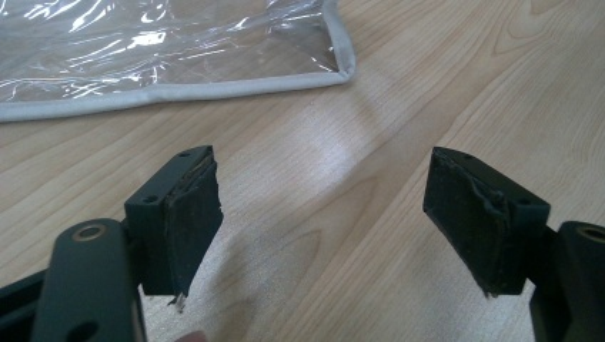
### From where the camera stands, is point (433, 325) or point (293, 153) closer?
point (433, 325)

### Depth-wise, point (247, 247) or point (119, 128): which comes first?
point (247, 247)

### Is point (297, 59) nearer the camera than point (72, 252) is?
no

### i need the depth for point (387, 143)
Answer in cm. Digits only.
16.5

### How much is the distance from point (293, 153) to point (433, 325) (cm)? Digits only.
9.7

